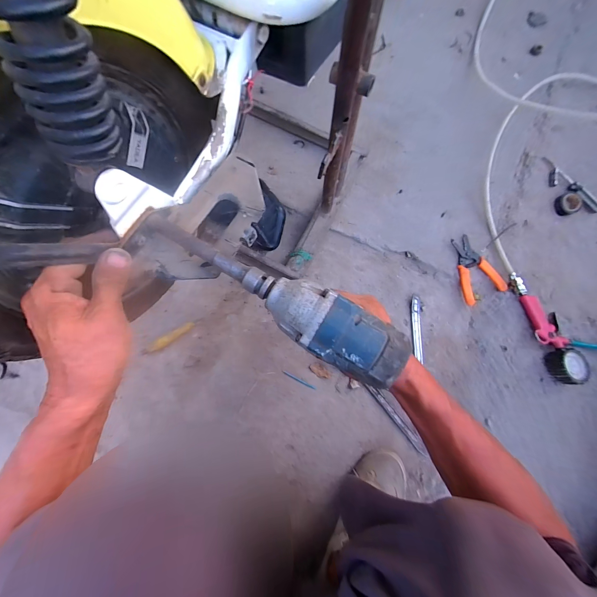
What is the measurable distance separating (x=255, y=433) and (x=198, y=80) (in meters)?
0.557

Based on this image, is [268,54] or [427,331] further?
[427,331]

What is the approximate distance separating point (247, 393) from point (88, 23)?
0.532 metres

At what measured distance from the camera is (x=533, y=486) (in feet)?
0.947

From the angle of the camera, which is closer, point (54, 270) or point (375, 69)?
point (54, 270)

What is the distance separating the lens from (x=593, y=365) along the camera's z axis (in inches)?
22.64

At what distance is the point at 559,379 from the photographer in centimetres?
56.3

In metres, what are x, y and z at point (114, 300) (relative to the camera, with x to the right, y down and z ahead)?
(-0.156, 0.002, 0.225)

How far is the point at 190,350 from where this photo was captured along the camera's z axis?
22.21 inches

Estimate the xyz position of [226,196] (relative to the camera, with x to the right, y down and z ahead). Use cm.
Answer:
(-7.7, -10.9, 28.6)

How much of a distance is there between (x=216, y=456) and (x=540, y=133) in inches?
41.85

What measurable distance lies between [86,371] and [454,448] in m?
0.362

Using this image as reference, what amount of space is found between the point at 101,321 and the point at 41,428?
9.1cm

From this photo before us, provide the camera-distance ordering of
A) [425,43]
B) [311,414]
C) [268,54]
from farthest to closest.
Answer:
[425,43] > [311,414] > [268,54]

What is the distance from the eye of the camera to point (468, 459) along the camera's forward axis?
11.19 inches

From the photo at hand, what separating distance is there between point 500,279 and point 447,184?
25.1cm

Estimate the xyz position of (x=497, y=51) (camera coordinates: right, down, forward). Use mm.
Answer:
(525, -651, 701)

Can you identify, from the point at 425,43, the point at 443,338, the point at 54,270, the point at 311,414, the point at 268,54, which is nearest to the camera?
the point at 54,270

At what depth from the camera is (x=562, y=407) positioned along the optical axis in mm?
570

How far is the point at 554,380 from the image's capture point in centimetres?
57.0

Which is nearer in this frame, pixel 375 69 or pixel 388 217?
pixel 388 217

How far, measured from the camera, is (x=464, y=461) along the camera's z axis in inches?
11.30

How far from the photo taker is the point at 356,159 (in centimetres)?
62.0
